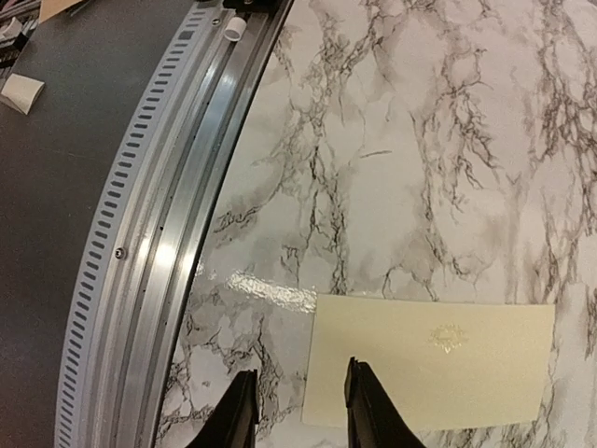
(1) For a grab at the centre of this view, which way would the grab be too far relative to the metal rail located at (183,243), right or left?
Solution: Right
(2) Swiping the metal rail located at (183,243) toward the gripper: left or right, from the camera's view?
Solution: Right
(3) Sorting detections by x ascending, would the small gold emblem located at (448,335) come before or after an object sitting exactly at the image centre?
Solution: After
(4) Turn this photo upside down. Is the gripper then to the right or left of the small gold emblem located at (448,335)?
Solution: Right
